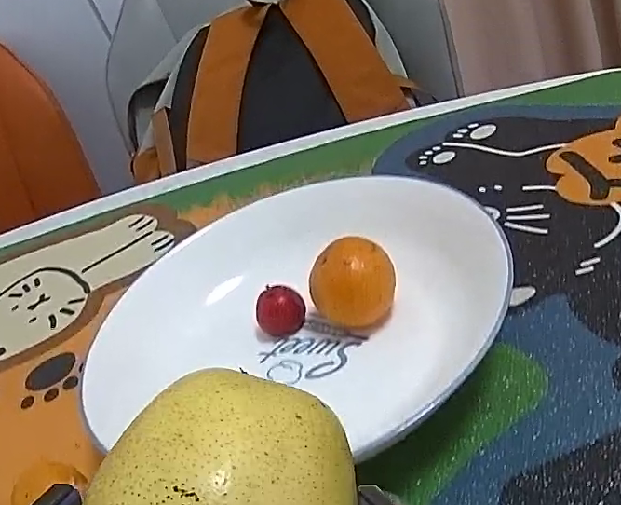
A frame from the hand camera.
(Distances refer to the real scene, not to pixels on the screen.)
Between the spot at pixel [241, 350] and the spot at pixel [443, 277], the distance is 0.11 m.
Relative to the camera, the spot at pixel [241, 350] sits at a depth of 0.35 m.
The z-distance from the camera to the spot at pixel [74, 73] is 1.15 m.
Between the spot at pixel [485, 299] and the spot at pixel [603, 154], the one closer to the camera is the spot at pixel [485, 299].
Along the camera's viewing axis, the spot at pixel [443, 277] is 0.32 m out.
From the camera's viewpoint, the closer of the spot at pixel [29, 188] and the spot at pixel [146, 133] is the spot at pixel [146, 133].
